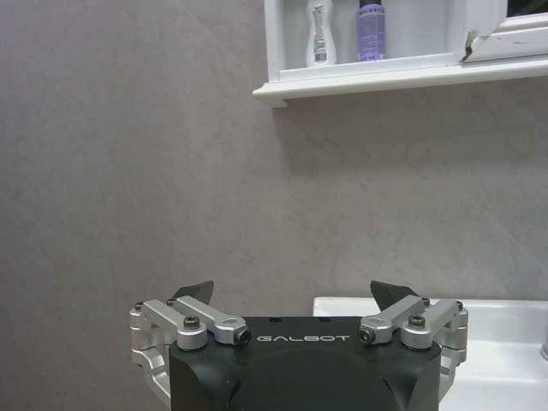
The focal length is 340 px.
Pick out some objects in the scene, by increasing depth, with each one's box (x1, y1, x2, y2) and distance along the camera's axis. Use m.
1. purple bottle: [356, 0, 385, 62]; 0.523 m
2. white sink: [313, 297, 548, 411]; 0.528 m
3. white bottle: [307, 0, 337, 67]; 0.539 m
4. white wall cabinet: [253, 0, 548, 107]; 0.558 m

